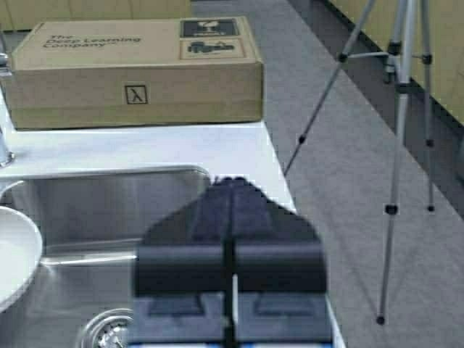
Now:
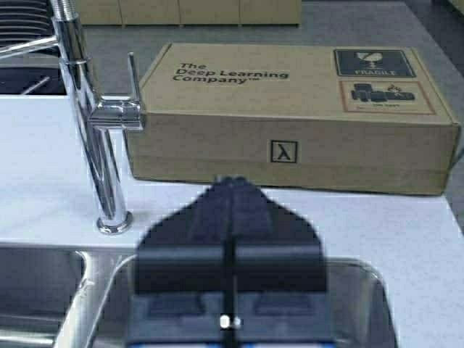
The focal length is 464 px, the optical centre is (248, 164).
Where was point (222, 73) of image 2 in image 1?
[85, 40]
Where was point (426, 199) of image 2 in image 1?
[250, 123]
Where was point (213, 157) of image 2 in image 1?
[79, 104]
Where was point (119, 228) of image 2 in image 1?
[2, 163]
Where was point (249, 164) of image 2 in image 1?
[109, 108]
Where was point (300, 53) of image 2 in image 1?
[153, 24]
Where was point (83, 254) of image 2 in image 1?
out of view
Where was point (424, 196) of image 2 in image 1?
[249, 121]
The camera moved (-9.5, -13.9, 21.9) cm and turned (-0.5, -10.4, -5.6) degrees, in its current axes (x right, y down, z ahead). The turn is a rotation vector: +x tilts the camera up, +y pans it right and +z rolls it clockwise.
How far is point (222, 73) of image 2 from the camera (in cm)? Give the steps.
Match in image 1: (85, 40)
Lens distortion: small
Without the rotation = (85, 40) rotated by (0.5, 10.4, 5.6) degrees = (187, 30)
Shift in y = 30 − 73 = -43 px
Pixels from centre = 30 − 164 = -134 px
Depth = (focal length × move down − pixels from centre × move ahead) ÷ shift = (464 × (-13.9) − (-134) × 21.9) ÷ (-43) = (-6449.6 − (-2934.6)) ÷ (-43) = -3515 ÷ (-43) = 81.7 cm
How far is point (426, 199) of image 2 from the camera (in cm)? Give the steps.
Match in image 1: (250, 123)
Lens distortion: small
Without the rotation = (250, 123) rotated by (0.5, 10.4, 5.6) degrees = (339, 123)
Shift in x = 339 − 426 = -87 px
Pixels from centre = 339 − 248 = 91 px
Depth = (focal length × move right − pixels from centre × move ahead) ÷ shift = (464 × (-9.5) − 91 × 21.9) ÷ (-87) = (-4408 − 1992.9) ÷ (-87) = -6400.9 ÷ (-87) = 73.6 cm
